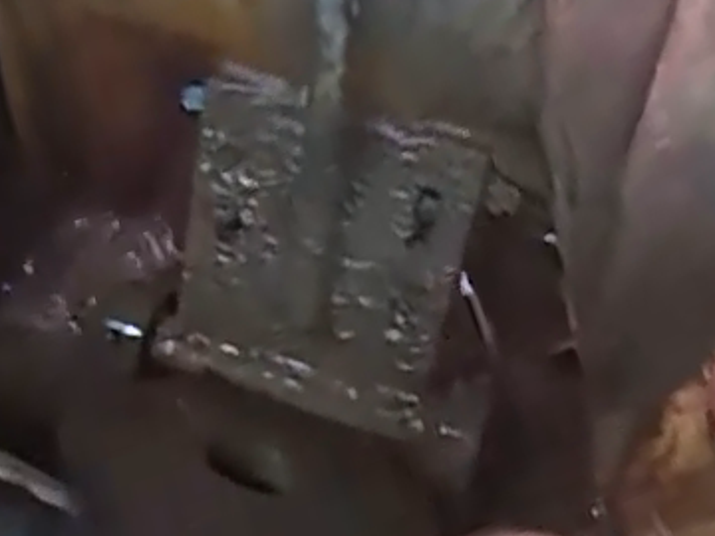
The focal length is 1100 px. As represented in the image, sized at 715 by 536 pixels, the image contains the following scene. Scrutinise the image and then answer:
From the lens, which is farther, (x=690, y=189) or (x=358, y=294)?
(x=358, y=294)

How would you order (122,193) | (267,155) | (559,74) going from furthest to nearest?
(122,193), (267,155), (559,74)

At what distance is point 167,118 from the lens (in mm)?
663

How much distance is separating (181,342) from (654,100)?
0.990 ft

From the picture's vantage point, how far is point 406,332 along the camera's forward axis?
23.65 inches

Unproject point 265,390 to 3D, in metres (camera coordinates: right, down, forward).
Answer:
(-0.053, 0.070, 0.629)

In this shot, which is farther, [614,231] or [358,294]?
[358,294]

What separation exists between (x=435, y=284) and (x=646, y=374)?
11.6cm

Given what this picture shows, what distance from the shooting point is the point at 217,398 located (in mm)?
622

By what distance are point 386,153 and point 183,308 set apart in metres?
0.163

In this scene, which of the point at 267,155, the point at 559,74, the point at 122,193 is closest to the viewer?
the point at 559,74

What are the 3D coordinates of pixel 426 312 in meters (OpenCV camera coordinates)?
(0.037, 0.024, 0.593)

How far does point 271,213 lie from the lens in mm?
589

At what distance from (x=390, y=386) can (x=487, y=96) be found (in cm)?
18.1

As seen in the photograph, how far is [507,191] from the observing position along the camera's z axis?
0.559 metres

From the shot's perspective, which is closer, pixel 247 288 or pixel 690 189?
pixel 690 189

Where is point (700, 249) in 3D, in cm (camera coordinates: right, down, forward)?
(15.9, -0.9, 51.7)

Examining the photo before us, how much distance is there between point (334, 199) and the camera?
0.572 m

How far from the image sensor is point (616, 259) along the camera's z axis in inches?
21.24

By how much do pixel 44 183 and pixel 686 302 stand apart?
1.374ft

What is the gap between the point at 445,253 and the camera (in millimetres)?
579

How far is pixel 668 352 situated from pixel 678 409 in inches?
1.24

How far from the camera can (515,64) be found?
49.7 cm
